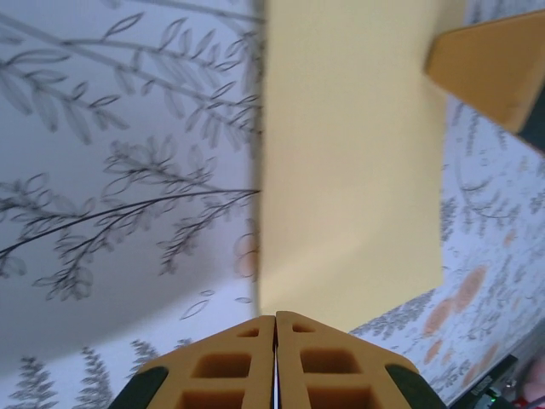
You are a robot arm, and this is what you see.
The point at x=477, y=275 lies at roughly 24.8 cm from the camera.
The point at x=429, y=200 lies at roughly 16.6 cm from the camera.
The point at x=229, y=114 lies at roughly 8.8 cm from the camera.
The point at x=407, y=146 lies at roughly 13.9 cm from the camera.
